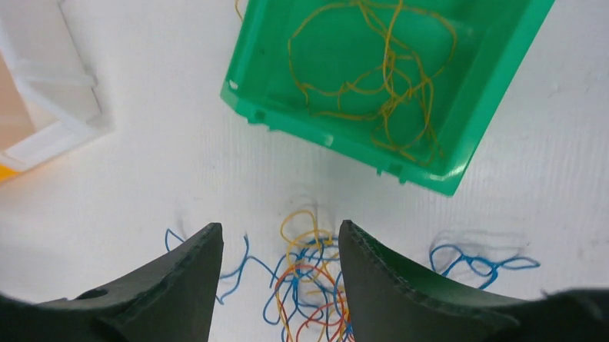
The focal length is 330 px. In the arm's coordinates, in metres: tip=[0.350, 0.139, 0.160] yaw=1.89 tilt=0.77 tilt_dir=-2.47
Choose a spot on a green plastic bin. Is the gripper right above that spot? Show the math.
Green plastic bin: at (338, 50)
Going straight down, the gripper lands at: (336, 181)
Gap right in the image ≈ 0.001 m
Gap up in the image ≈ 0.107 m
Image right, in the arm's axes = (cos(yaw), sin(yaw)) = (cos(1.89), sin(1.89)) = (-0.314, 0.949)
Image up, in the arm's axes = (-sin(yaw), cos(yaw)) = (-0.949, -0.314)
Move = gap right × image right + gap up × image up = 0.001 × (-0.314, 0.949) + 0.107 × (-0.949, -0.314) = (-0.102, -0.033) m
New position = tip + move = (0.350, 0.139) + (-0.102, -0.033) = (0.248, 0.106) m
Length of the move = √((-0.102)² + (-0.033)²) = 0.107 m
Lined up (within 0.02 m)? 0.107 ≥ 0.02, so no
